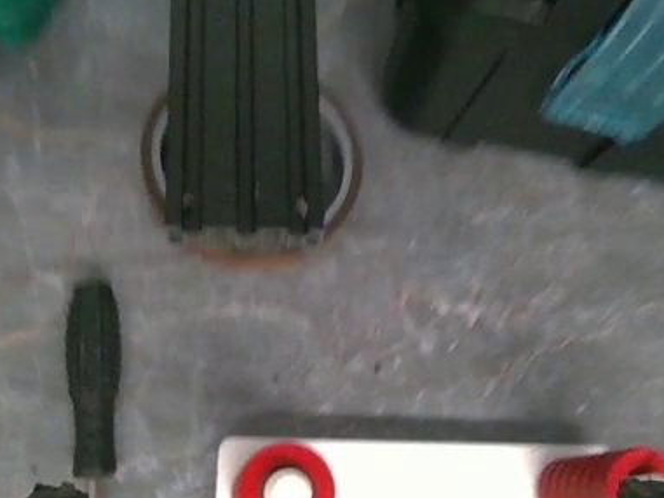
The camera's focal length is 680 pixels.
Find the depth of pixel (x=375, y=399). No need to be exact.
28 cm
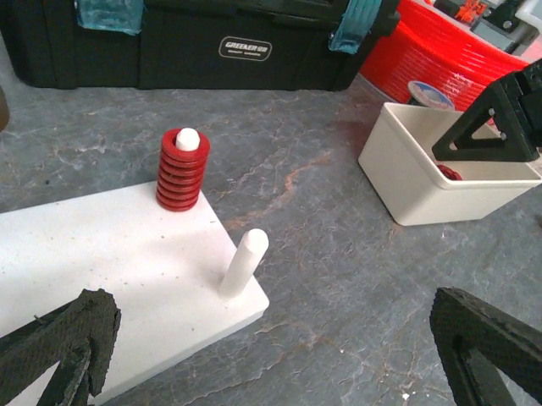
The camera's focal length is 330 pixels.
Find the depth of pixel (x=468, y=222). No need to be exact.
37 cm
